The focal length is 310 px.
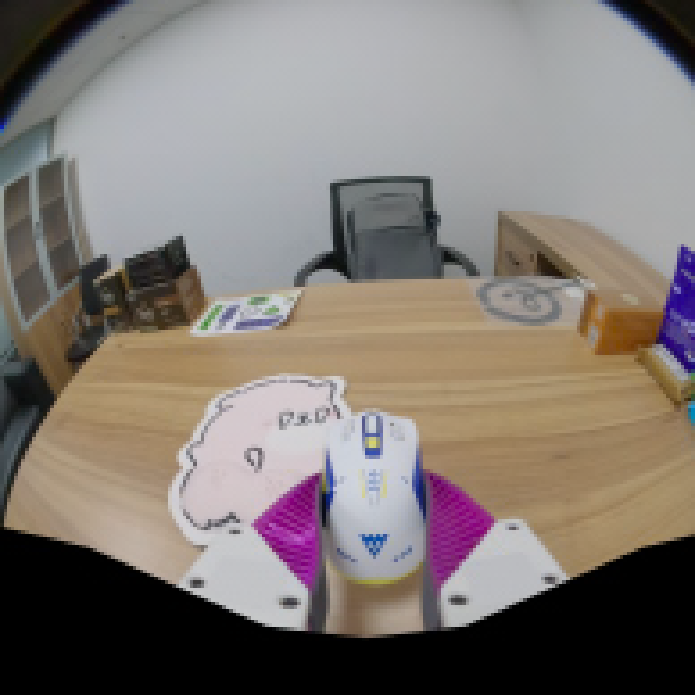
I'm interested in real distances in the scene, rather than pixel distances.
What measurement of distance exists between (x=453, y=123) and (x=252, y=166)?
1.04 metres

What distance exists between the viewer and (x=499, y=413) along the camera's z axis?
0.30m

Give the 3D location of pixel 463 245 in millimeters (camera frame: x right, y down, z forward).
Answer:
(610, -546, 1522)

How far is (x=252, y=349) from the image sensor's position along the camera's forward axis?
471mm

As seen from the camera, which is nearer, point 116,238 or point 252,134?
point 252,134

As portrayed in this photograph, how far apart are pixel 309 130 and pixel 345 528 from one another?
5.401 ft

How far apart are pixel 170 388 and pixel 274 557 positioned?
0.42 meters

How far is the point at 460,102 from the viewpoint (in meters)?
1.08

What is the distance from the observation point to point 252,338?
496 millimetres

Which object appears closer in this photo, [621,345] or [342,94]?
[621,345]

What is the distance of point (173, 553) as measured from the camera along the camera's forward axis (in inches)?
8.15

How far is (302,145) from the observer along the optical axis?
132.3 centimetres

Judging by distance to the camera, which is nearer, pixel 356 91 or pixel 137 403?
pixel 137 403

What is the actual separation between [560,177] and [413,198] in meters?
0.94

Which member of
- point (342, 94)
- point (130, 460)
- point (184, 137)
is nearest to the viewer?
point (130, 460)

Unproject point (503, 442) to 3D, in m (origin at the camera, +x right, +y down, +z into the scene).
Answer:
(0.153, 0.094, 0.273)

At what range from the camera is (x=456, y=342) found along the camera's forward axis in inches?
16.46

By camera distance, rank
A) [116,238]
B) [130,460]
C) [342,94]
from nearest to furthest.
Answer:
[130,460] < [342,94] < [116,238]

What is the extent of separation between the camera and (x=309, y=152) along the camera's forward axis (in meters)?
1.34

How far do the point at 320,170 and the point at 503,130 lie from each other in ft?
3.14

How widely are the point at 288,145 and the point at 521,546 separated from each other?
5.579 feet

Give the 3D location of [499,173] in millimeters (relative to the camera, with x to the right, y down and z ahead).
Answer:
(749, -884, 1261)

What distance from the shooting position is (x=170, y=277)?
52.8 cm
